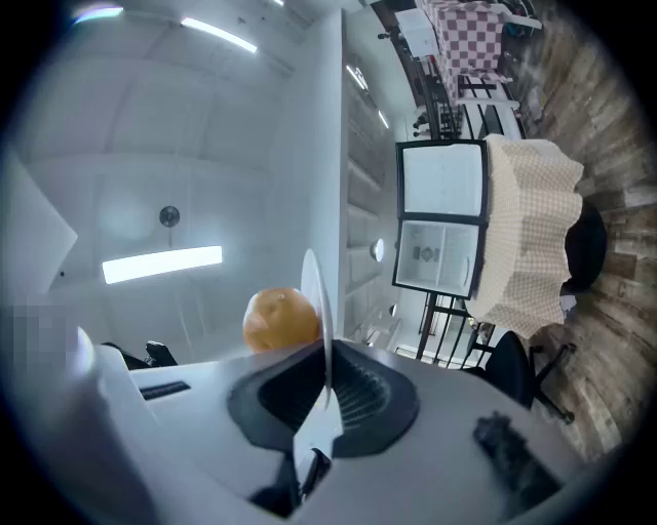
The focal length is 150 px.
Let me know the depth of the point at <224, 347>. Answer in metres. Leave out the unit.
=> 1.82
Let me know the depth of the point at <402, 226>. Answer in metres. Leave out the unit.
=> 0.84
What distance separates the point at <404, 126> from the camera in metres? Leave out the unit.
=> 4.61
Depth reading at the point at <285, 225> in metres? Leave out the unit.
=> 2.61
